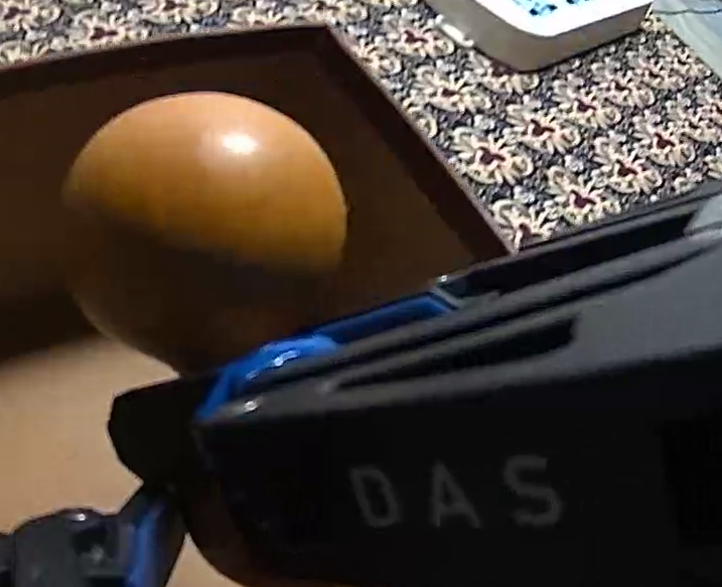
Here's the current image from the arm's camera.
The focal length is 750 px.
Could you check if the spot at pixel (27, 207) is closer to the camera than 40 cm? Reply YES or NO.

YES

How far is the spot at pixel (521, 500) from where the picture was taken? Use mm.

Roughly 52 mm

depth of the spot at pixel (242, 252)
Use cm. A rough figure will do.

Roughly 13 cm

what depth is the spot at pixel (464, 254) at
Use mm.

Roughly 196 mm

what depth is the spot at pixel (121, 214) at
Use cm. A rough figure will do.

Roughly 12 cm

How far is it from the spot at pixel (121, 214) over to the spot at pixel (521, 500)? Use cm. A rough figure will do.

Roughly 9 cm

